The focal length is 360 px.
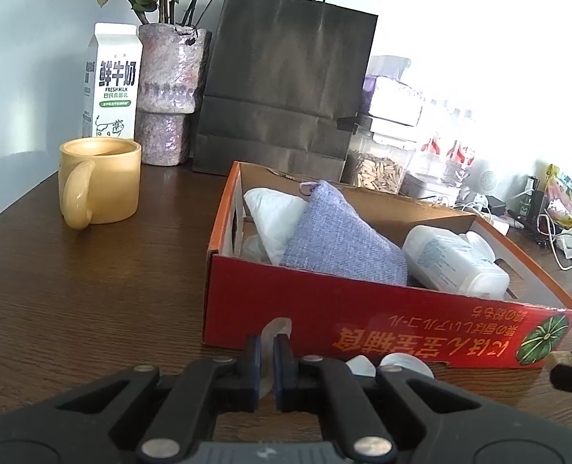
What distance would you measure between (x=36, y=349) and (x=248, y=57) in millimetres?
508

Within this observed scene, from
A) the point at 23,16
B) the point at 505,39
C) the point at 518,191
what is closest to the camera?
the point at 23,16

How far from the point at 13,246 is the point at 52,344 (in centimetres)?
15.3

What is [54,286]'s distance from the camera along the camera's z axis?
0.245 meters

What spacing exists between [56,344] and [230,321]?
0.120 meters

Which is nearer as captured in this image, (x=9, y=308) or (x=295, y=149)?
(x=9, y=308)

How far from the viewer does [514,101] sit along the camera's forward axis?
2.332ft

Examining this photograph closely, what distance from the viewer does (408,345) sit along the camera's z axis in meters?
0.236

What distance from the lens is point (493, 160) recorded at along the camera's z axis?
0.770 m

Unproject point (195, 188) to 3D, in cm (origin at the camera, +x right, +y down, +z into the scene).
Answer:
(-13.1, -6.4, 51.1)

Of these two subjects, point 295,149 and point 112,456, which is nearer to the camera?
point 112,456

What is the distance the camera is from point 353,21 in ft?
1.691

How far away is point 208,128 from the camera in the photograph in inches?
22.28

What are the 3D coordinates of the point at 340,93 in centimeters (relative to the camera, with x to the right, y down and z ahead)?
(9.1, -23.0, 56.6)

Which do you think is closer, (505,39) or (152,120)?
(152,120)

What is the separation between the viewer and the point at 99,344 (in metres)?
0.206

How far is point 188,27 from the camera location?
484mm

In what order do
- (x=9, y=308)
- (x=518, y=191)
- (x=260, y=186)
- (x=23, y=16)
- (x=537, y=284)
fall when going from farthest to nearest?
1. (x=518, y=191)
2. (x=23, y=16)
3. (x=260, y=186)
4. (x=537, y=284)
5. (x=9, y=308)

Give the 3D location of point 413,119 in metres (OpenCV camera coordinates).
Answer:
(0.221, -0.196, 0.580)

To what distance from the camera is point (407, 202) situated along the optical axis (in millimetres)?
434

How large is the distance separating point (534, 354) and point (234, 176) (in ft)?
1.095

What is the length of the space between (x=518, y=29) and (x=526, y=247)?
0.522 metres

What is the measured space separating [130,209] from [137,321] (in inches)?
7.22
